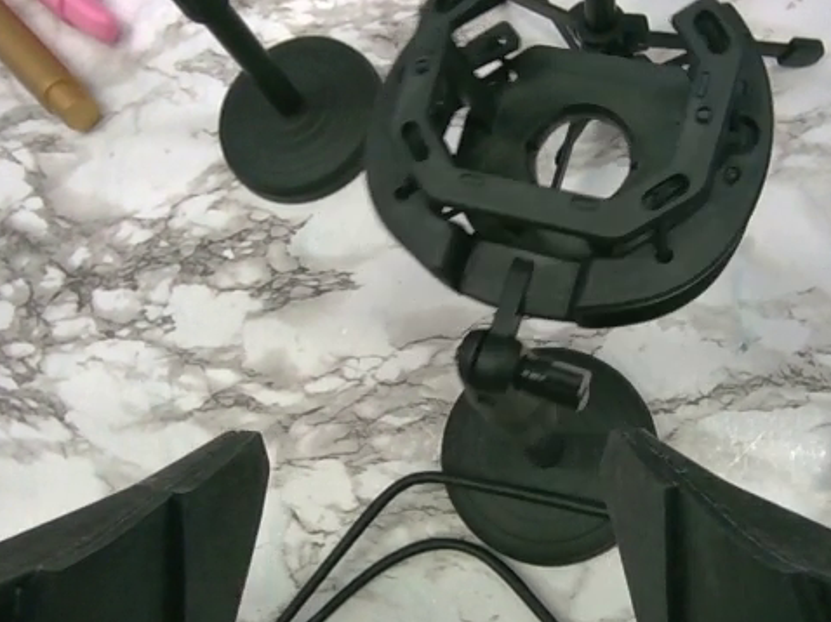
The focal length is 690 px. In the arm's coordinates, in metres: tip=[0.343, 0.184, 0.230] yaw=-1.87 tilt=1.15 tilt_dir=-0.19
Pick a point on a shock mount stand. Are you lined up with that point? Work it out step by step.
Shock mount stand: at (529, 249)
Going straight down, the gripper lands at: (543, 498)
Gap right in the image ≈ 0.019 m (measured in the arm's xy plane; from this camera angle, the point appears left of the landing spot)
Gap up in the image ≈ 0.058 m
Image right, in the arm's axes = (cos(yaw), sin(yaw)) = (cos(-1.87), sin(-1.87)) = (-0.295, -0.956)
Image up, in the arm's axes = (-sin(yaw), cos(yaw)) = (0.956, -0.295)
Move = gap right × image right + gap up × image up = 0.019 × (-0.295, -0.956) + 0.058 × (0.956, -0.295) = (0.050, -0.035) m
Goal = tip + move = (0.343, 0.184) + (0.050, -0.035) = (0.393, 0.149) m
Distance to move = √(0.050² + (-0.035)²) = 0.061 m
Lined up (within 0.02 m)? 0.061 ≥ 0.02, so no
